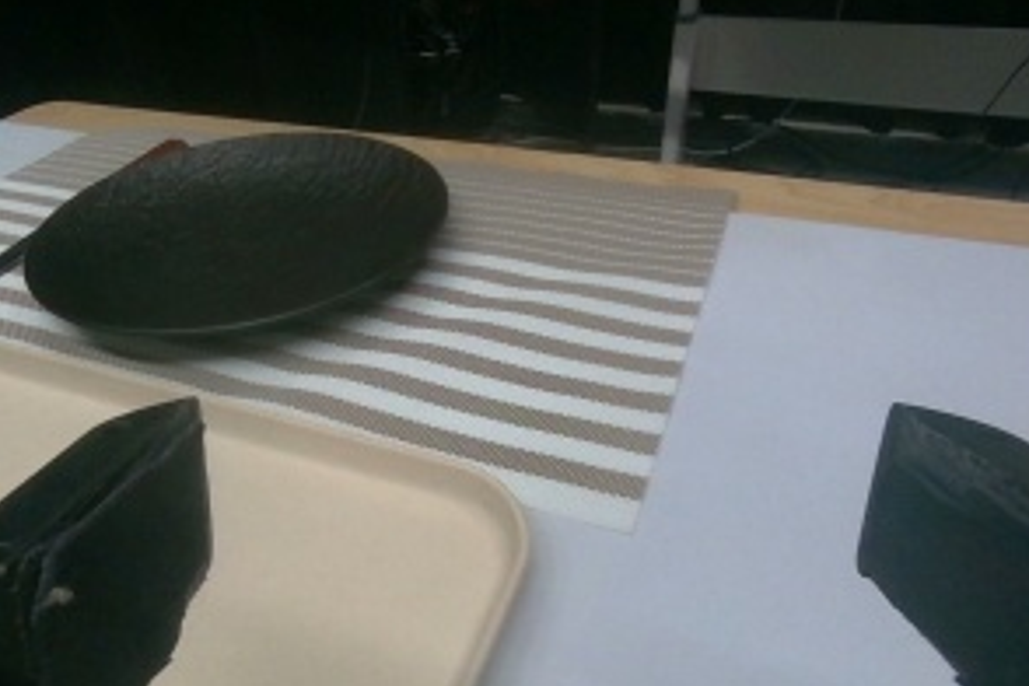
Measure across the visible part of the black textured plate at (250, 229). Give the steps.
Physical size: about 20.3 cm
Opposite edges: (24, 270), (446, 200)
Size in the image = sqrt((446 - 24)^2 + (270 - 200)^2) = 428 px
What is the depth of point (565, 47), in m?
1.717
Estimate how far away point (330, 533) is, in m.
0.248
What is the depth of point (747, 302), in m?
0.337
